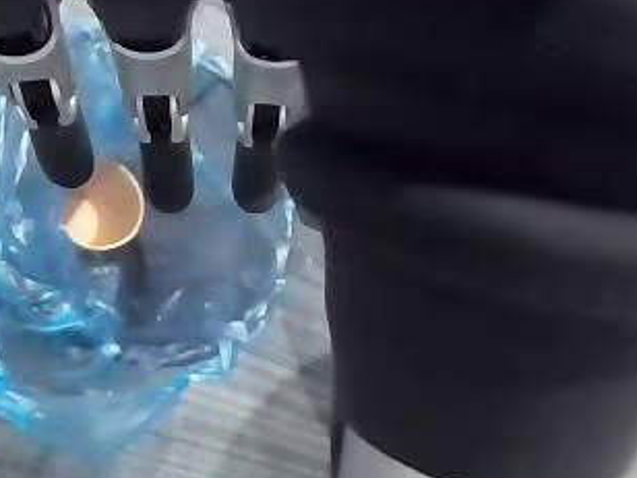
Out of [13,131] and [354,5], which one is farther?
[13,131]

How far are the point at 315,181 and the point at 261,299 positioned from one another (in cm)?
39.4

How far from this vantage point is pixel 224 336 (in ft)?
1.416

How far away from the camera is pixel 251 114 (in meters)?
0.133

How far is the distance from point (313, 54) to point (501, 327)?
0.107ft

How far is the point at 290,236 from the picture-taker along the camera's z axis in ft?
1.582

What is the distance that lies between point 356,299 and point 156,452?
0.613 metres

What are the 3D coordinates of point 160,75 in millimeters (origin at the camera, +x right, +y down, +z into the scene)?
(-33, -34, 133)

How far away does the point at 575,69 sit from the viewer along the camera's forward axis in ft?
0.172

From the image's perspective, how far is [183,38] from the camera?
0.391ft

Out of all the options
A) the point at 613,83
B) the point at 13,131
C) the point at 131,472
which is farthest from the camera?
the point at 131,472

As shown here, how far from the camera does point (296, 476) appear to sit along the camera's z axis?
70.2 cm

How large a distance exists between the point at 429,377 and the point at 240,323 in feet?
1.259

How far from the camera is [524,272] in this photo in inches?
2.34

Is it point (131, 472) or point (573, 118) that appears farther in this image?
point (131, 472)

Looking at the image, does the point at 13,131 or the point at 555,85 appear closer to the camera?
the point at 555,85

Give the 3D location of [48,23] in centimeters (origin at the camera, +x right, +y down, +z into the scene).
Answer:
(-4.8, -3.8, 11.3)

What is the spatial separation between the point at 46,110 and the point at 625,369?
0.135 m

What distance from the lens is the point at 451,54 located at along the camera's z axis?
2.15 inches

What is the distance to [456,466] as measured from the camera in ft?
0.238

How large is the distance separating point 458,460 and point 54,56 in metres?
0.113

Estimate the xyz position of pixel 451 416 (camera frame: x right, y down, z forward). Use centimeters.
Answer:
(1.5, 2.0, 7.0)

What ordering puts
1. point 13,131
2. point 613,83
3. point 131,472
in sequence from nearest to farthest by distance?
point 613,83
point 13,131
point 131,472
